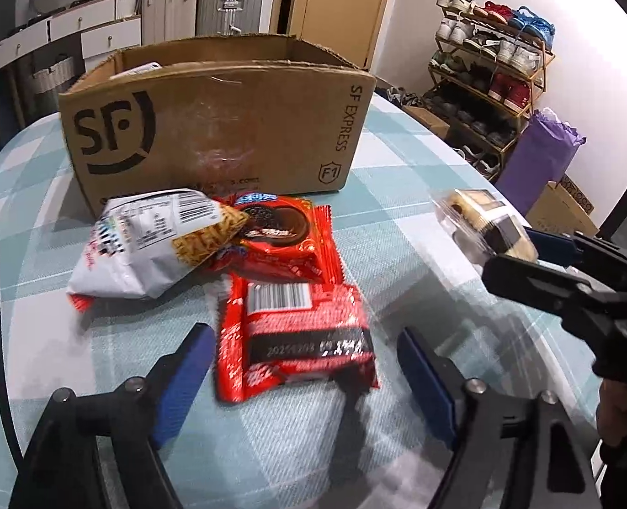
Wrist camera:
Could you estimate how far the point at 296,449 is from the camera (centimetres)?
Around 11.2 centimetres.

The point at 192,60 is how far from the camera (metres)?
Around 0.256 metres.

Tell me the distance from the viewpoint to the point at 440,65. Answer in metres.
Around 1.566 metres.

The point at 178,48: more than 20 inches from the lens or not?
No.

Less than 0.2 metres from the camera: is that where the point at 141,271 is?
Yes.

